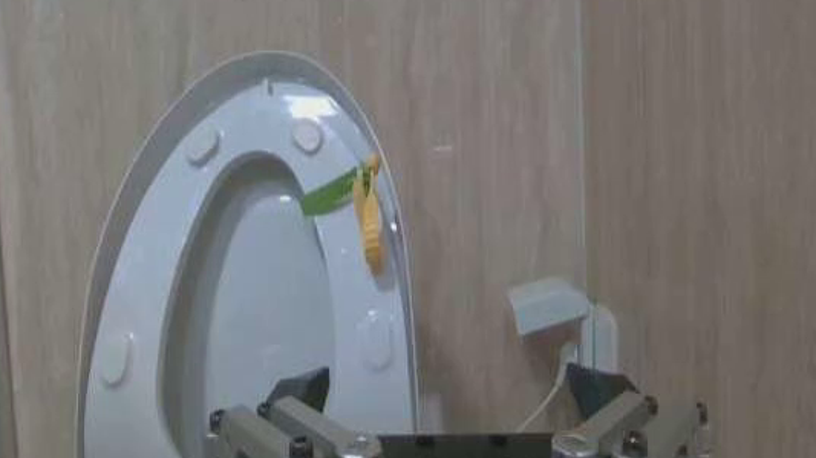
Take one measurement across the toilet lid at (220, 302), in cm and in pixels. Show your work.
Actual span ≈ 38.0 cm
Opposite edges: (84, 313), (407, 289)
Apparent span = √((407 - 84)² + (313 - 289)²) = 324 px
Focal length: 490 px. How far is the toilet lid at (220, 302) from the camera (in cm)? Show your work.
Depth = focal length · actual span / apparent span = 490 · 38.0 / 324 = 57.5 cm
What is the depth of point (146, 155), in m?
0.619
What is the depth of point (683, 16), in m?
0.585
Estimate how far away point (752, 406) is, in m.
0.486
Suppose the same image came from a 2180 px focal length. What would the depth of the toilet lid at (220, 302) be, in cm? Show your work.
Depth = focal length · actual span / apparent span = 2180 · 38.0 / 324 = 255.7 cm
